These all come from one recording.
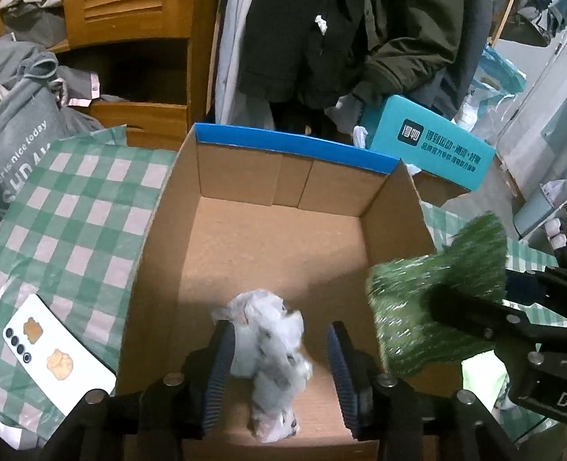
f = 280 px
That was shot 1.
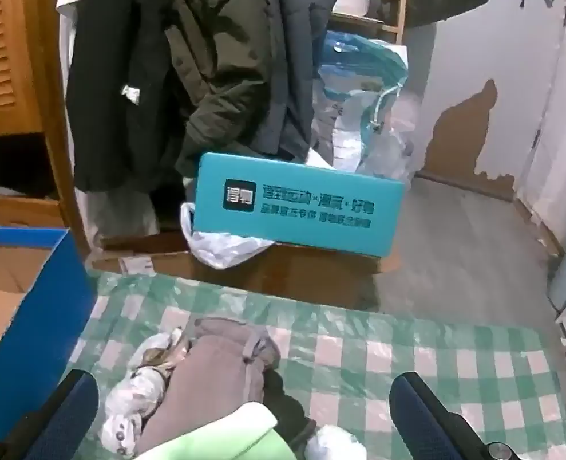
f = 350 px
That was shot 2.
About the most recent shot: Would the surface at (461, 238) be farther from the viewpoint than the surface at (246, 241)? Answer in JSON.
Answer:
{"value": true}
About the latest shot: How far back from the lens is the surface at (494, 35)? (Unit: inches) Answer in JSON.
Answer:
{"value_in": 46.9}
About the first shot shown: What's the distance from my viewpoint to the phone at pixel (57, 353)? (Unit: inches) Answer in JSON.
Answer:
{"value_in": 7.5}
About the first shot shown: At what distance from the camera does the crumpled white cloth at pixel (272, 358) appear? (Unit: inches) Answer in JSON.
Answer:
{"value_in": 7.9}
